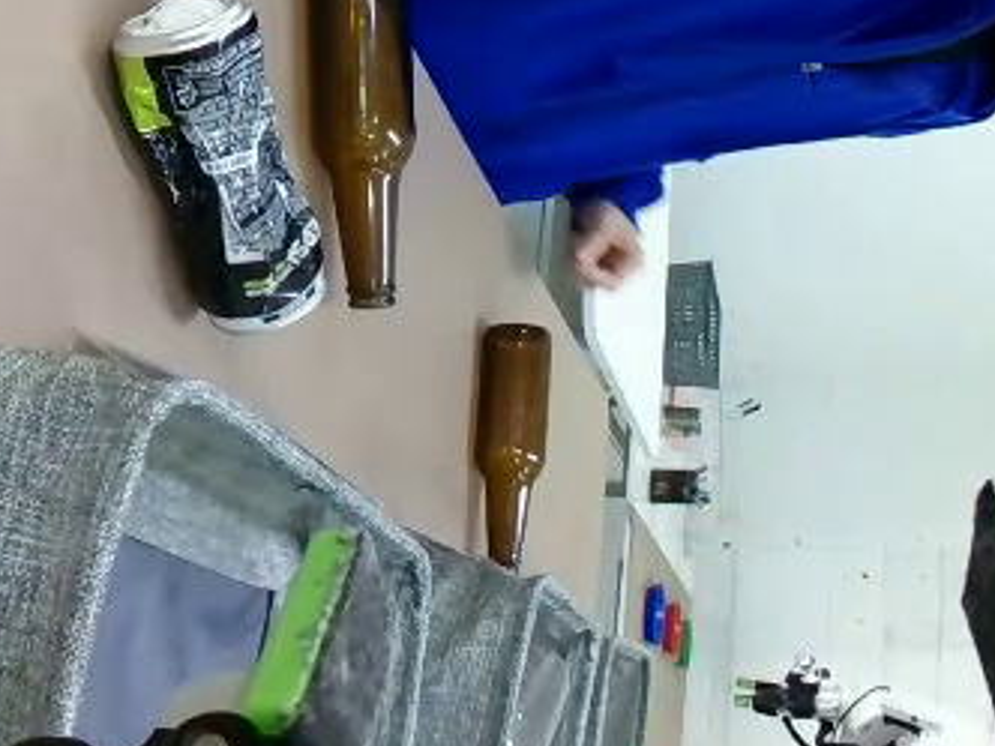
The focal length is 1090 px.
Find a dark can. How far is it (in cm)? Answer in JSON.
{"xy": [190, 58], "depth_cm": 38.0}
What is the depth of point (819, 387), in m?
3.596
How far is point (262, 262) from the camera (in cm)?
42.8
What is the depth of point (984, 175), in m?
2.824
